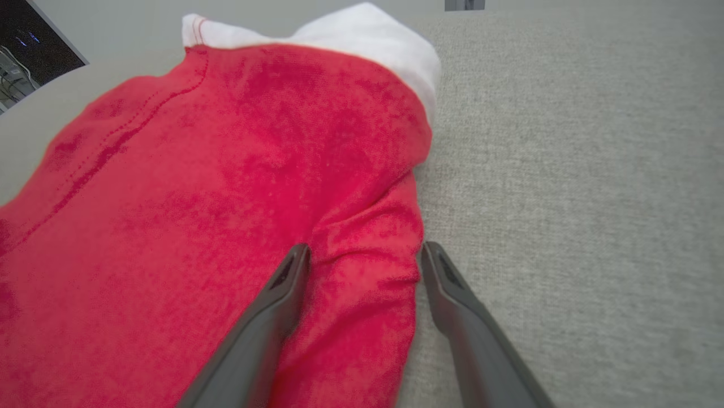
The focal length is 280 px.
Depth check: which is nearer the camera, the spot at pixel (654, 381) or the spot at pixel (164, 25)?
spot at pixel (654, 381)

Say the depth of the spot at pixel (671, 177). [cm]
9.6

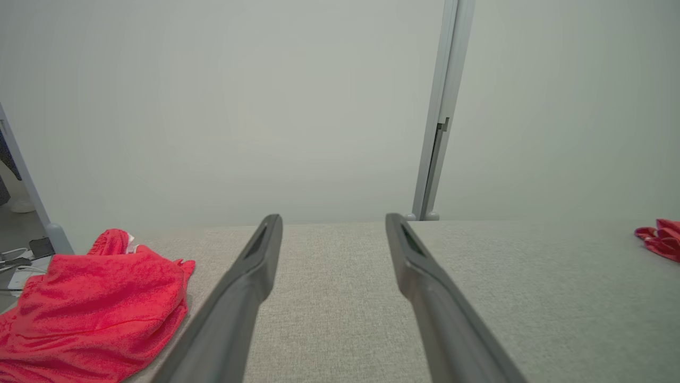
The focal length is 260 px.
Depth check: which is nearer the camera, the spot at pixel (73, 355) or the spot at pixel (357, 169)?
spot at pixel (73, 355)

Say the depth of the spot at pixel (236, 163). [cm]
63.0

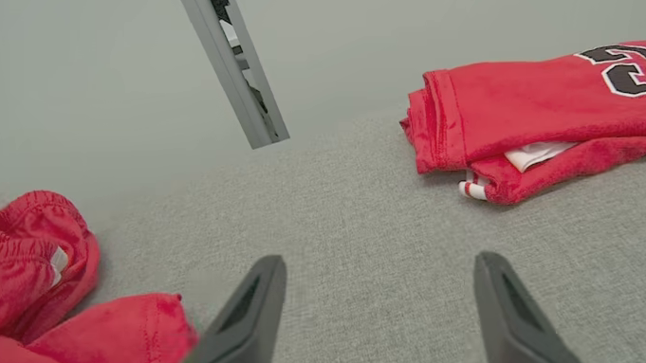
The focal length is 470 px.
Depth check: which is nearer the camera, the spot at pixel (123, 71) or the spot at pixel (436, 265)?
spot at pixel (436, 265)

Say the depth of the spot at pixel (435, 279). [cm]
23.4

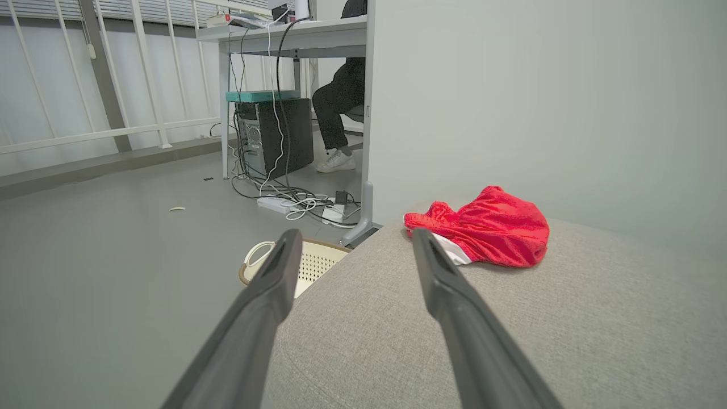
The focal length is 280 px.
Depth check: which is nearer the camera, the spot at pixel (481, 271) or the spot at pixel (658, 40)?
spot at pixel (481, 271)

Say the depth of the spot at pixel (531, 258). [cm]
33.5

